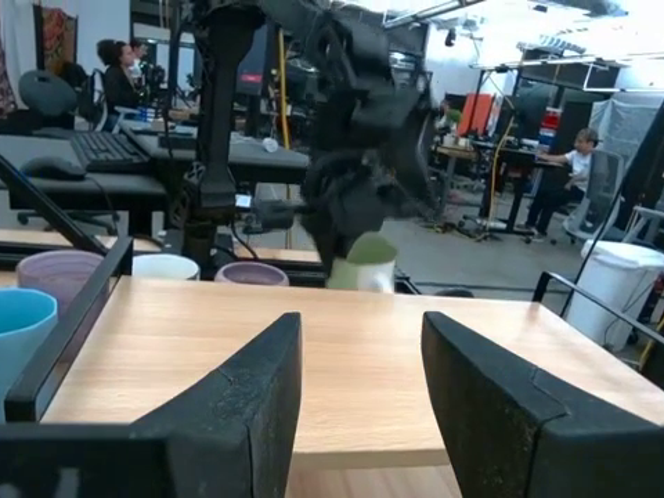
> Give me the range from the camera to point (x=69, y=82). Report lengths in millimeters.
About 3126 millimeters.
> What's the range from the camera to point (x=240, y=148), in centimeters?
I'd estimate 116.3 centimeters.
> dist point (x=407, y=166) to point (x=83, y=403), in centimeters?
Estimated: 32.9 centimeters.
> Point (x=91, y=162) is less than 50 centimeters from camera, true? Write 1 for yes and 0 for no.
0
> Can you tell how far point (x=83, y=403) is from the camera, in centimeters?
The camera is 22.6 centimeters from point (x=83, y=403).
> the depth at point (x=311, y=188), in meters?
I'd say 0.488 meters.
